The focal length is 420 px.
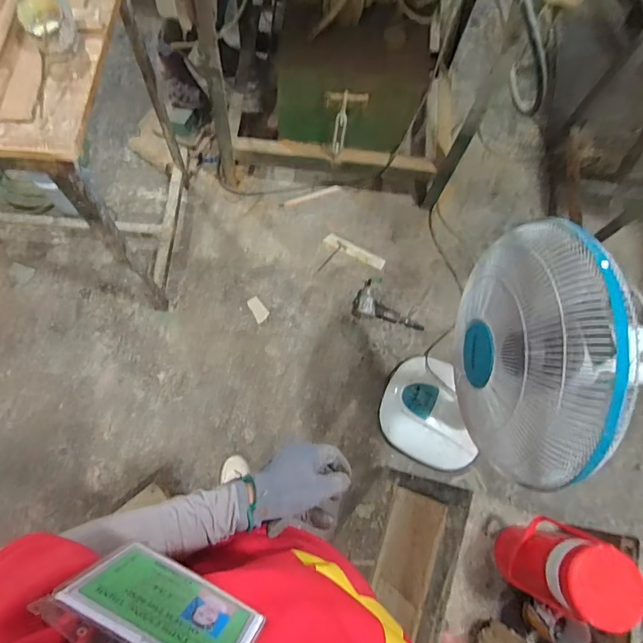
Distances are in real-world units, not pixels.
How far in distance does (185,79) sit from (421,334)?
1394 millimetres

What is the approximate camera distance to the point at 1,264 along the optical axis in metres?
1.489

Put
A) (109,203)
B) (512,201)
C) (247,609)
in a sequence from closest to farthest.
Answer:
(247,609) < (109,203) < (512,201)

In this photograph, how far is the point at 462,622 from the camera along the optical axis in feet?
2.399

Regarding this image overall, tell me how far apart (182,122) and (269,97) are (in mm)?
445

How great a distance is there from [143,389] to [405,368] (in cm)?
92.3

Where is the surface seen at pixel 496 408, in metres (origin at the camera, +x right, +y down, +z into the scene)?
(0.278, 0.144, 0.692)

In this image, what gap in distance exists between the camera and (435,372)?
1491mm

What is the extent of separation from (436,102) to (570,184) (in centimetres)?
63.1

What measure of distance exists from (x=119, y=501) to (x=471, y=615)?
1.054m

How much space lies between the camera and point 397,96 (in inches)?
56.00

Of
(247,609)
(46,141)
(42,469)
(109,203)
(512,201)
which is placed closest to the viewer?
(247,609)

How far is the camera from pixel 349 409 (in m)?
1.413

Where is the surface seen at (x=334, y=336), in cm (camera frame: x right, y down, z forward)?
(3.9, 6.2, 150.6)

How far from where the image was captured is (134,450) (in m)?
1.315

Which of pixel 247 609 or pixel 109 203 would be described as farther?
pixel 109 203

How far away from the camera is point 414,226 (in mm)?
1679

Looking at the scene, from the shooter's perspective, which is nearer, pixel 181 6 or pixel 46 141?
pixel 46 141

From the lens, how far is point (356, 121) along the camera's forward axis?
1435 mm

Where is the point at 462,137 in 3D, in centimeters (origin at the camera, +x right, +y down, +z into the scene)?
(43.0, -56.8, 139.7)

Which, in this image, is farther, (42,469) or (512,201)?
(512,201)

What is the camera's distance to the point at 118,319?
1.455 metres

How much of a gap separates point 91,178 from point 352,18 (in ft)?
3.673
